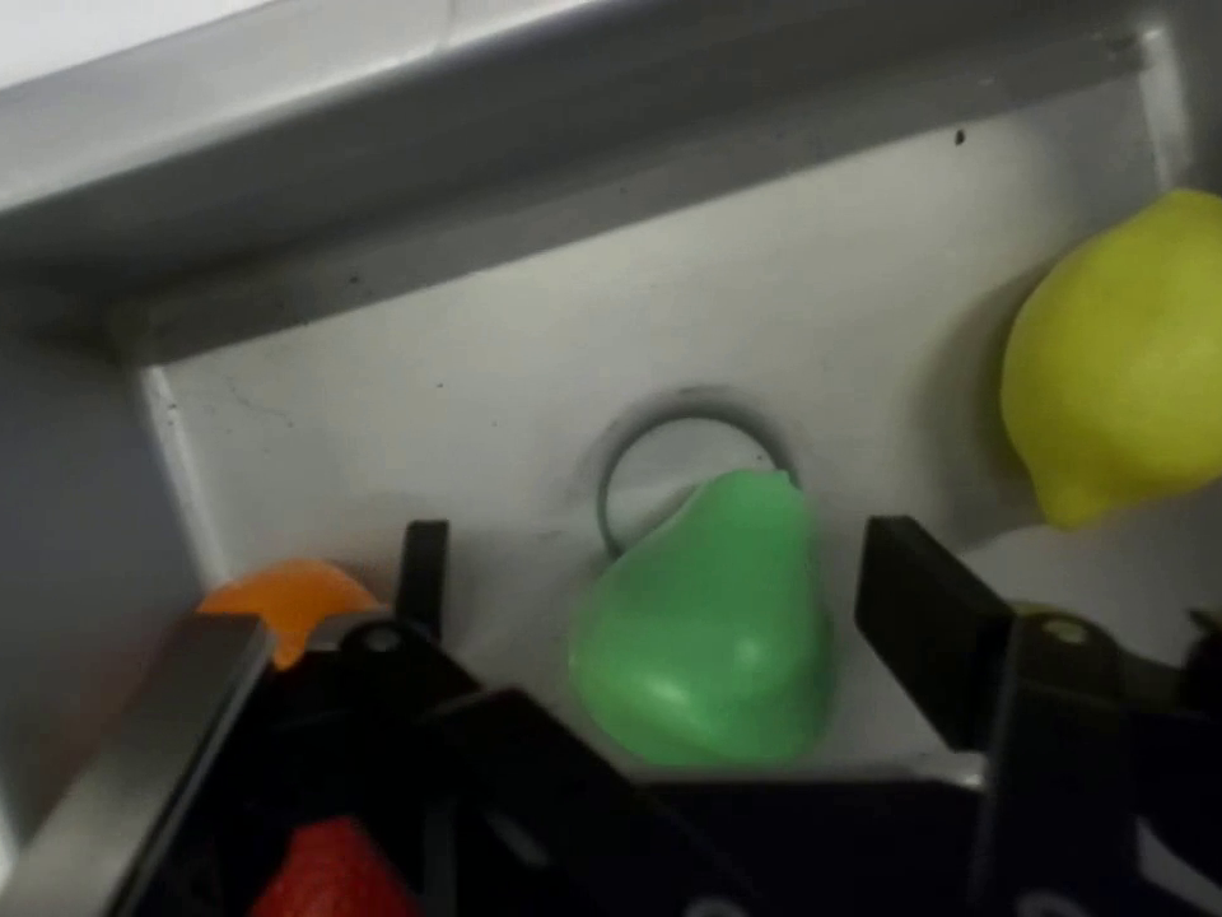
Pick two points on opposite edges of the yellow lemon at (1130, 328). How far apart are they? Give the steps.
Real size ≈ 4.0 cm
Edge pixels: (1081, 245), (1218, 477)
Size in pixels = sqrt((1218 - 1081)^2 + (477 - 245)^2) = 269 px
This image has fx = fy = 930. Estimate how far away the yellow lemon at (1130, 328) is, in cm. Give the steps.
Depth = focal length * real size / size in pixels = 930 * 4.0 / 269 = 13.8 cm
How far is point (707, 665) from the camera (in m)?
0.14
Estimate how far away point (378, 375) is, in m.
0.18
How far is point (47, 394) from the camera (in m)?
0.16
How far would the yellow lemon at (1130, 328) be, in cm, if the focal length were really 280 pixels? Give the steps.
Depth = focal length * real size / size in pixels = 280 * 4.0 / 269 = 4.2 cm
